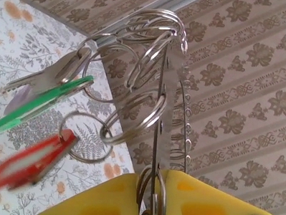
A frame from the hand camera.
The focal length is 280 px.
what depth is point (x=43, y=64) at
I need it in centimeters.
58.7 centimeters
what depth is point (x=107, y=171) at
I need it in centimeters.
66.3 centimeters
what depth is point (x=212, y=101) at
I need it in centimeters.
77.9 centimeters
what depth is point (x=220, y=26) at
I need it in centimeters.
78.6 centimeters
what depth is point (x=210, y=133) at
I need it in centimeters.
77.4 centimeters
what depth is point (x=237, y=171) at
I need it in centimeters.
74.1 centimeters
